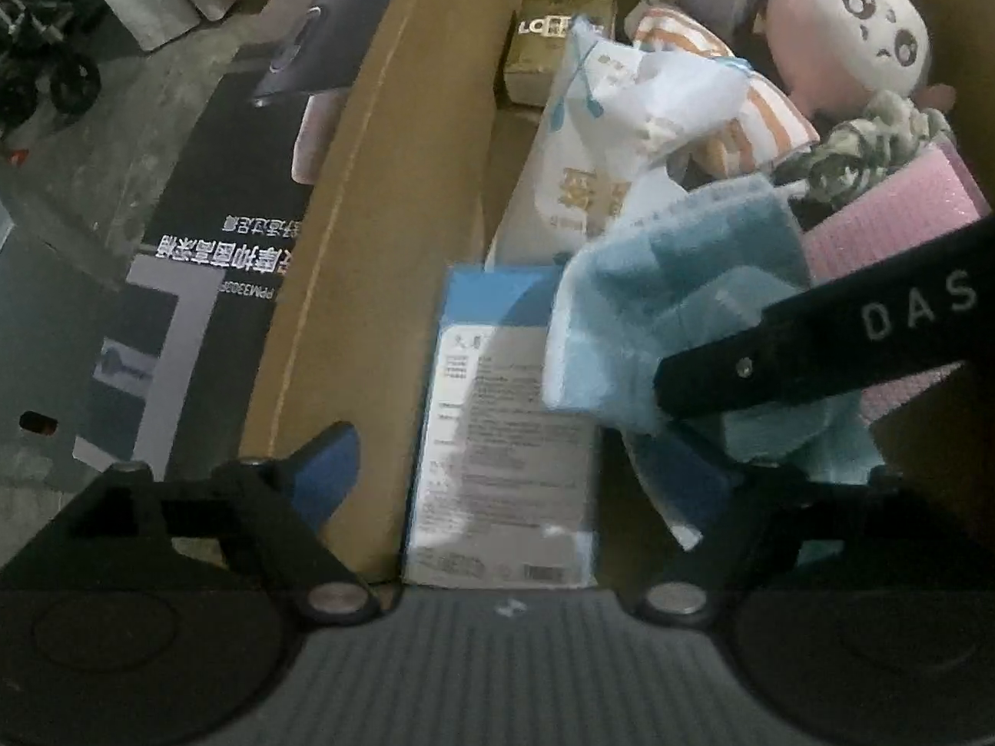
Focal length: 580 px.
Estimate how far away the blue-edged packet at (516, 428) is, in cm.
23.0
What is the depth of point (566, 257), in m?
0.248
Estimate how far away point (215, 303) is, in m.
0.369
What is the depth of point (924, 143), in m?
0.210
